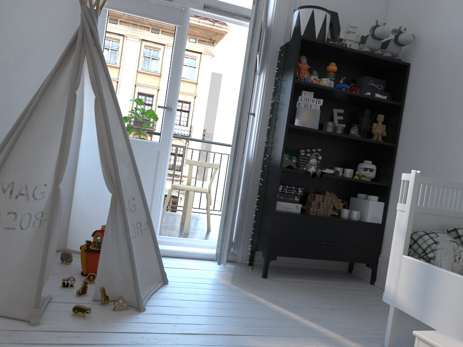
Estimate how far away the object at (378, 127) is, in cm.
308.9
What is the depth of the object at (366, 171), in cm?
310.4
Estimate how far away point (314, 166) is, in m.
2.748
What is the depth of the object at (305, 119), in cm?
288.3
